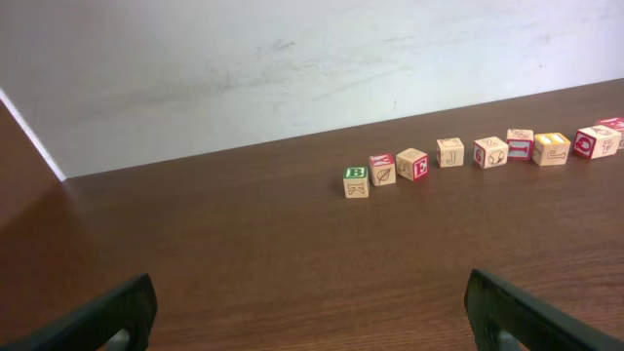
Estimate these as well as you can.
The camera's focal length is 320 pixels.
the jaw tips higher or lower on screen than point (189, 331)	Higher
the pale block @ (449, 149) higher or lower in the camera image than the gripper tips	Higher
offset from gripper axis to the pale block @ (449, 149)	Right: 184 millimeters, then down: 82 millimeters
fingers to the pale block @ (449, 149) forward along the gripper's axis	326 millimeters
